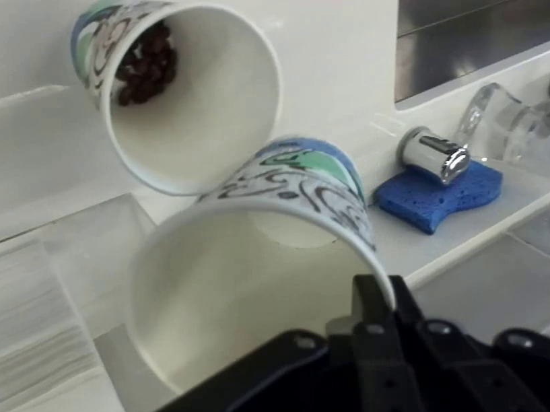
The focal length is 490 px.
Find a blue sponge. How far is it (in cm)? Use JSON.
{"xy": [413, 197], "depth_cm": 47.9}
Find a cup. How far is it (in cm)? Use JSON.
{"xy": [182, 135], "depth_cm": 28.4}
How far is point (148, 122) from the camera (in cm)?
29.4
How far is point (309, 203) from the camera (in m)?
0.145
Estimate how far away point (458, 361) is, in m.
0.109
